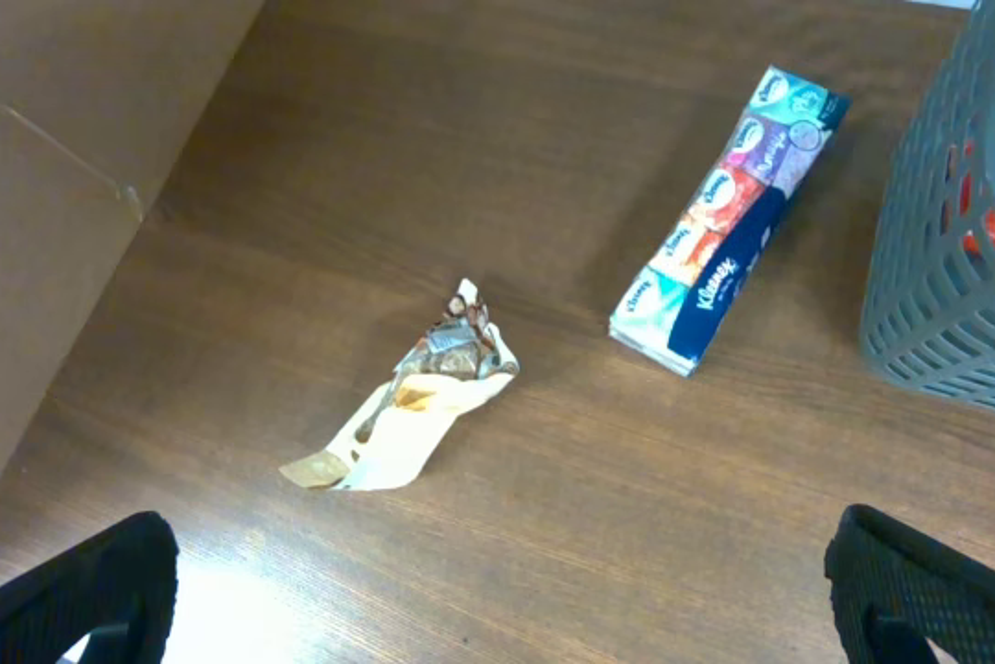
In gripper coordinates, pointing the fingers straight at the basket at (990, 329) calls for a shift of 23 cm right and 5 cm down.
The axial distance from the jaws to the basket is 19 cm.
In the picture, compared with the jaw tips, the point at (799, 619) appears lower.
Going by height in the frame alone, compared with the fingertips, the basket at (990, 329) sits higher.
